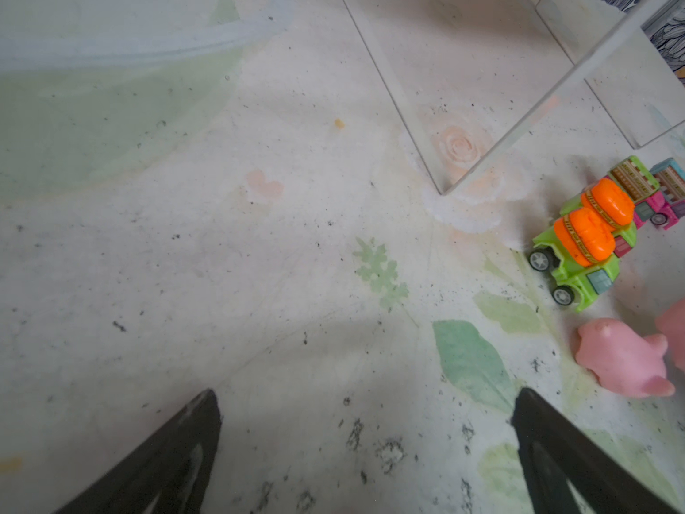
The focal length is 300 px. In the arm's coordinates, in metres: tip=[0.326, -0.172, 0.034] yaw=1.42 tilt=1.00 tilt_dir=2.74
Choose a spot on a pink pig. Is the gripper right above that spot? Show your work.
Pink pig: at (622, 356)
Going straight down, the gripper lands at: (344, 411)
Gap right in the picture: about 0.145 m
Gap up in the picture: about 0.022 m
Picture right, in the arm's axes = (cos(yaw), sin(yaw)) = (cos(1.42), sin(1.42)) = (0.150, 0.989)
Picture up, in the arm's axes = (-sin(yaw), cos(yaw)) = (-0.989, 0.150)
Move = gap right * picture right + gap up * picture up = 0.145 * (0.150, 0.989) + 0.022 * (-0.989, 0.150) = (0.000, 0.147) m
New position = tip + move = (0.326, -0.172) + (0.000, 0.147) = (0.326, -0.025) m
Distance to move = sqrt(0.000^2 + 0.147^2) = 0.147 m
Lined up (within 0.02 m)? 0.147 >= 0.02, so no
